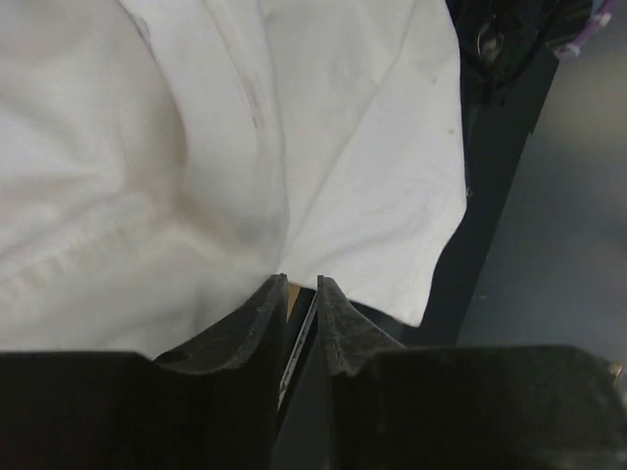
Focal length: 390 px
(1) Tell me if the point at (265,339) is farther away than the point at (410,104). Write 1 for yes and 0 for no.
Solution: 0
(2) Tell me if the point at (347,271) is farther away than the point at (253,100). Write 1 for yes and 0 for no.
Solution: 1
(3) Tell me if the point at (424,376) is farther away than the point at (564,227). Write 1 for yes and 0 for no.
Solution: 0
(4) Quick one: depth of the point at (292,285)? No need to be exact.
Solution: ~226 millimeters.
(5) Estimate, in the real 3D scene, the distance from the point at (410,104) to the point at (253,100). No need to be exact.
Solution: ~119 millimeters.
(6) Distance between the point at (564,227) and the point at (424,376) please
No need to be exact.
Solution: ~387 millimeters.
